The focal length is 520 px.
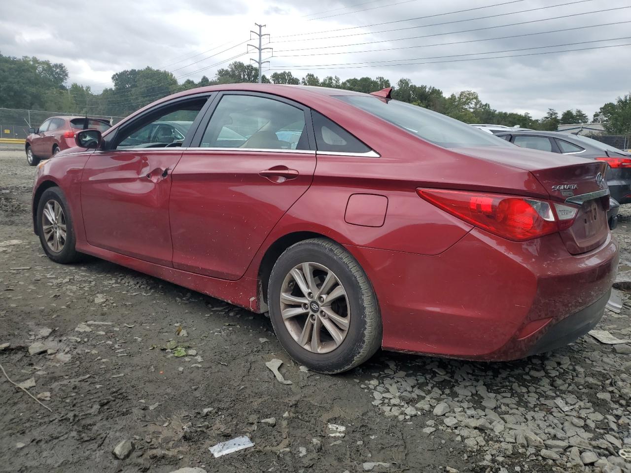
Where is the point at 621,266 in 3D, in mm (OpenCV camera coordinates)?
(3018, 294, 5156)

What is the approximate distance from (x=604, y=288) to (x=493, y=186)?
0.86m

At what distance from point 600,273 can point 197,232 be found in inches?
90.3

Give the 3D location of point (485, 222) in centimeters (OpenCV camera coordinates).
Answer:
(73, -6, 224)

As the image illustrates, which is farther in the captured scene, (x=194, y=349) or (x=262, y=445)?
(x=194, y=349)

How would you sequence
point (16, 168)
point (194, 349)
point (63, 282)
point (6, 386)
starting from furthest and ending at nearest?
point (16, 168)
point (63, 282)
point (194, 349)
point (6, 386)

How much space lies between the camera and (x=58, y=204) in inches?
182

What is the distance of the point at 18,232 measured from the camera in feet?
19.9

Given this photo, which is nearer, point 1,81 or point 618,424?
point 618,424

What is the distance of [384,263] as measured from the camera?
247 cm

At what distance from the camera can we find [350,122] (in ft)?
9.18

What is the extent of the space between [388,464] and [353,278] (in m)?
0.86

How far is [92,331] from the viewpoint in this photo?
10.8ft

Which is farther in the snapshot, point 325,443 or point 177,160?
point 177,160

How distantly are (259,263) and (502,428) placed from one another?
1.53 m

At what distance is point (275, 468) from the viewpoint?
2053 mm

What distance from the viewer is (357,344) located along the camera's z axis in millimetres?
2611

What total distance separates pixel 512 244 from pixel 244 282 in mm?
1597

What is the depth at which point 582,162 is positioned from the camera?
251cm

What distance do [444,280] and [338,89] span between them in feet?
5.43

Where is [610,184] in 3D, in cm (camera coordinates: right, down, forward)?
(439, -77, 778)

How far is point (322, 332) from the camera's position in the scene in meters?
2.90

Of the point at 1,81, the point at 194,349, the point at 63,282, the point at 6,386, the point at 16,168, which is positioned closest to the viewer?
the point at 6,386
